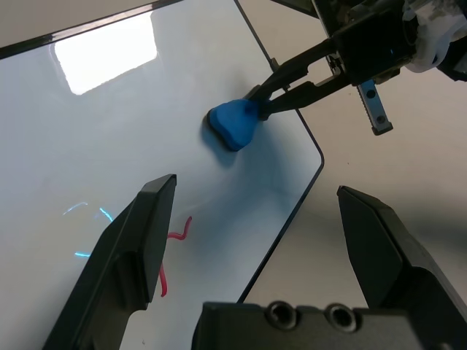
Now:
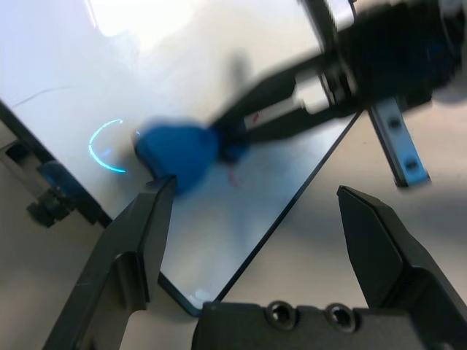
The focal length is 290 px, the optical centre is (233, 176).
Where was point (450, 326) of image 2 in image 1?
on the gripper
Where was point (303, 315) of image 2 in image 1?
on the gripper
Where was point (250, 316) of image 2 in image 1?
on the gripper
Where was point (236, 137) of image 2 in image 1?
moved
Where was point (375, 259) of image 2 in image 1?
on the gripper
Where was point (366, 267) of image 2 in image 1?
on the gripper
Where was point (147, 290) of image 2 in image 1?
on the gripper
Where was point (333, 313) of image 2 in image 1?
on the gripper
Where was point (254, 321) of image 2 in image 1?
on the gripper
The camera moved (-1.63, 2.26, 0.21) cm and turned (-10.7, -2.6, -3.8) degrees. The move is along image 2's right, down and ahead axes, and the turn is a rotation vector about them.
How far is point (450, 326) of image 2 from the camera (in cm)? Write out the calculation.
Match in image 1: it moves with the camera, so can't triangulate
Estimated depth ≈ 6.8 cm
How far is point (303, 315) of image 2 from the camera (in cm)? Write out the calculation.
Match in image 1: it moves with the camera, so can't triangulate
Estimated depth ≈ 5.8 cm
